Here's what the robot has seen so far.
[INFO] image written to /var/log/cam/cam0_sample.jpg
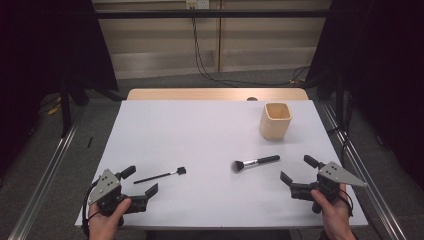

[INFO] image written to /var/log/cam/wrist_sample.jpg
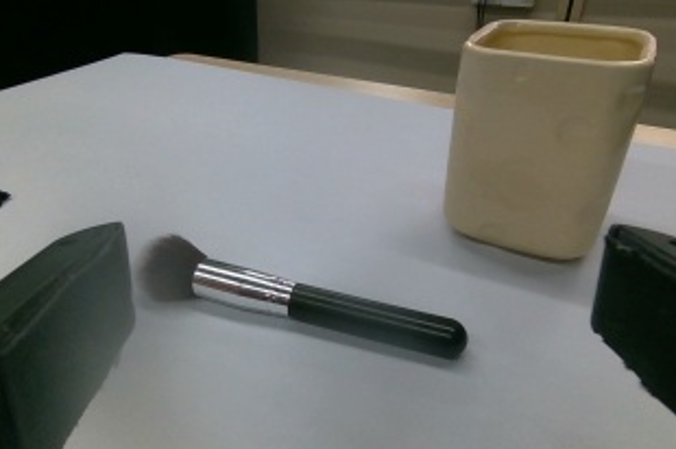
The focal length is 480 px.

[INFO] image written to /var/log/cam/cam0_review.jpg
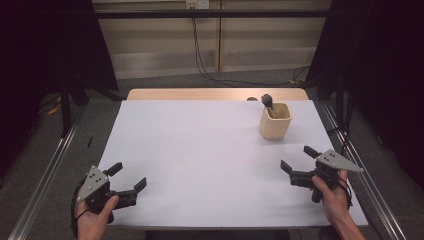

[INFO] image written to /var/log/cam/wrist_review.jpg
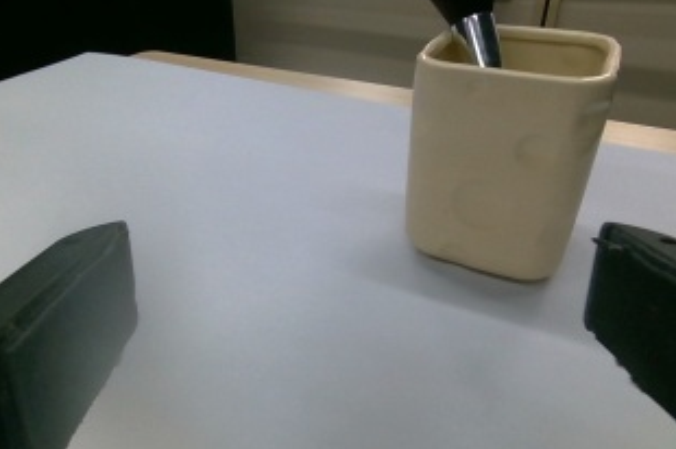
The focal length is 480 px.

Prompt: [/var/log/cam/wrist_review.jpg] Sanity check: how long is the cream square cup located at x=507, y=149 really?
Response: 13.0 cm or so.

